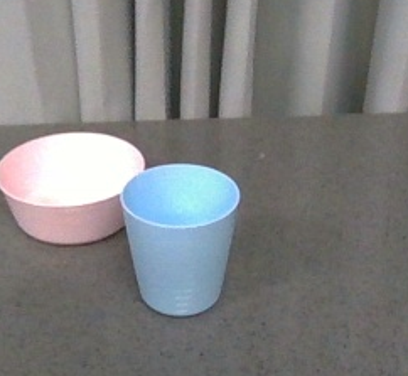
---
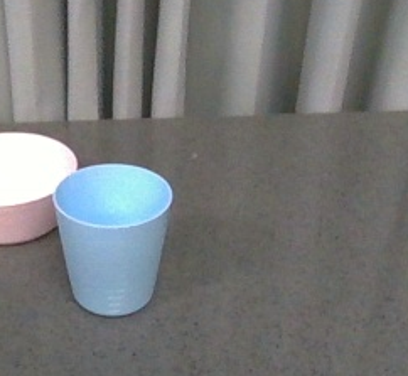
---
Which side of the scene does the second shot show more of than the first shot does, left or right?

right

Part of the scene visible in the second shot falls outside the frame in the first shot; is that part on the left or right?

right

